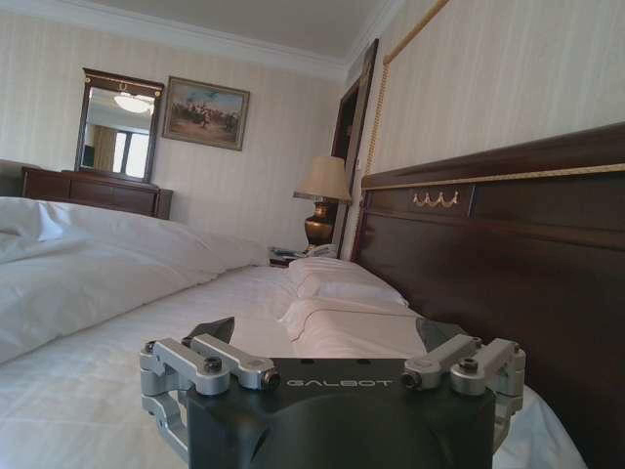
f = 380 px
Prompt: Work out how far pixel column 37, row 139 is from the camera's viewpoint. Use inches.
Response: 144.8 in

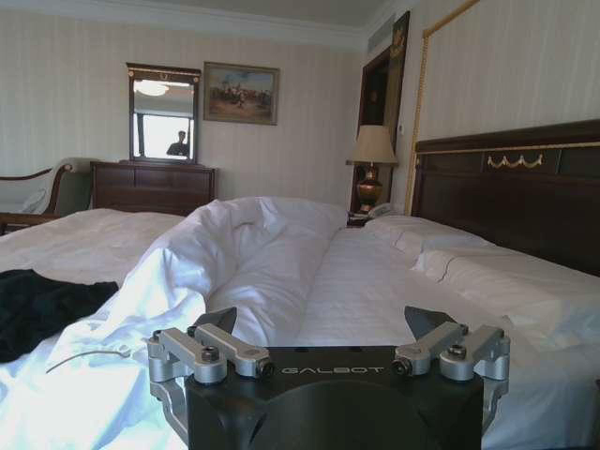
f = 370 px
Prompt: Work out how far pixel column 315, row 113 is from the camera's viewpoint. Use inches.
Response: 164.3 in

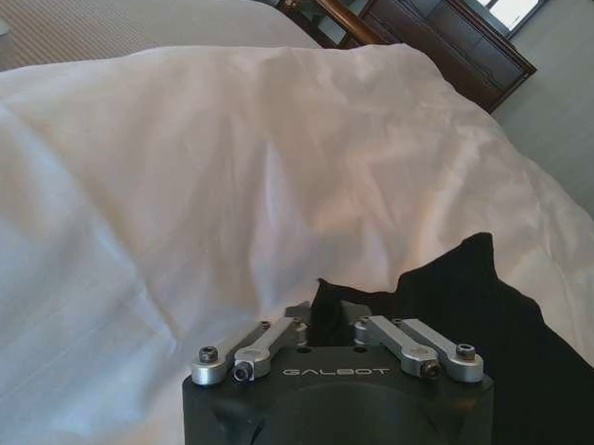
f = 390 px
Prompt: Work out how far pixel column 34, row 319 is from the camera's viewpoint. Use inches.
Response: 5.1 in

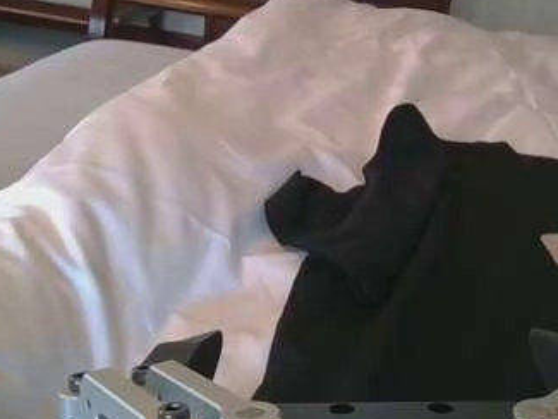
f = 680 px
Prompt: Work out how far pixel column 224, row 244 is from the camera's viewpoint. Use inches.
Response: 18.1 in

